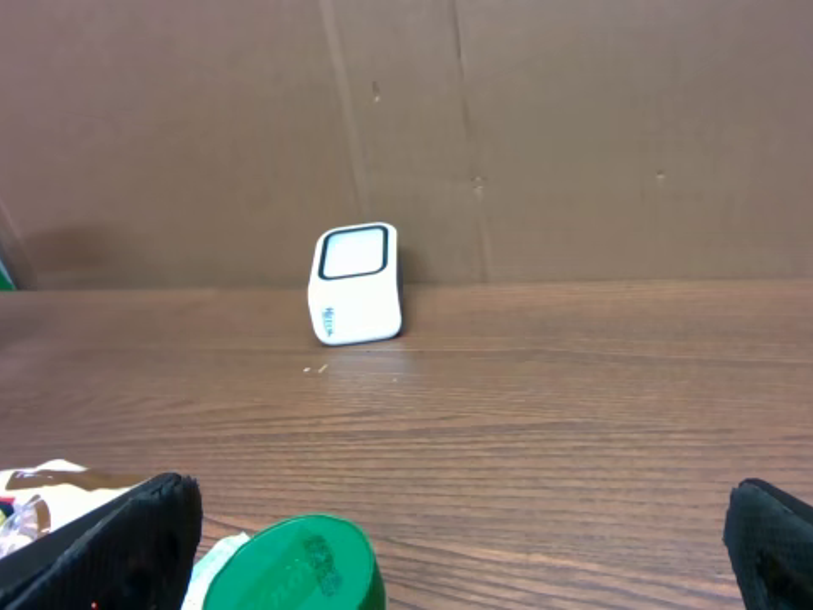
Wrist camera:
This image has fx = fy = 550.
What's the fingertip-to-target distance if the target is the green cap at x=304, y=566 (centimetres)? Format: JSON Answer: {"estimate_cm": 15.4}
